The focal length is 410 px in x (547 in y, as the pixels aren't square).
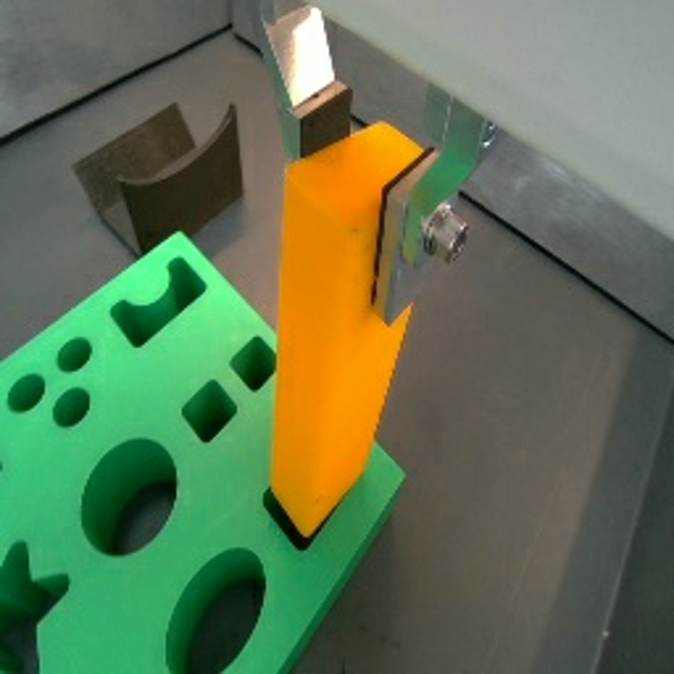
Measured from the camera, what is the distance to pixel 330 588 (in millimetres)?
220

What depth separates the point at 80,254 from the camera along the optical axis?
0.387 m

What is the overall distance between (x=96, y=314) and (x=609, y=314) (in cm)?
44.4

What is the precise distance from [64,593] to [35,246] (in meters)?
0.271

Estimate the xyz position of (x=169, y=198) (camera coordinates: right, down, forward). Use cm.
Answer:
(-14.2, -9.4, 36.5)

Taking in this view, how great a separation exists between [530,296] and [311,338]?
0.319 metres

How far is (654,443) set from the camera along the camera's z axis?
1.076ft

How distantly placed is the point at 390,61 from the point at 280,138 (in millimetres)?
148

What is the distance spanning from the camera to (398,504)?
0.294 metres

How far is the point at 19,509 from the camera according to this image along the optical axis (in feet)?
0.751

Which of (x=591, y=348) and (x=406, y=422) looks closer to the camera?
(x=406, y=422)

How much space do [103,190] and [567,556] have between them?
464 mm

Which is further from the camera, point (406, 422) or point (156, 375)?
point (406, 422)

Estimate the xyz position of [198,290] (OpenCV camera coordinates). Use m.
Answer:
(-0.104, -0.029, 0.329)

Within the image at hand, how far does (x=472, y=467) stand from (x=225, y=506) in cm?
18.4

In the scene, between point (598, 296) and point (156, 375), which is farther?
point (598, 296)

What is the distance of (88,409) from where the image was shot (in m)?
0.277

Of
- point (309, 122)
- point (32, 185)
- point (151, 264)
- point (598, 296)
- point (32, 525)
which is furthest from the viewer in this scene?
point (32, 185)

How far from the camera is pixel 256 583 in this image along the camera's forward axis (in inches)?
10.35

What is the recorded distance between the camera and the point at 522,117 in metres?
0.063

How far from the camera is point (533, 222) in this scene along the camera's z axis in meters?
0.424

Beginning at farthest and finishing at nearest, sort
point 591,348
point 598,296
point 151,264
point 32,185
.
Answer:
point 32,185
point 598,296
point 591,348
point 151,264

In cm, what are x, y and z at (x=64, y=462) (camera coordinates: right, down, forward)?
(-15.7, 5.5, 24.3)
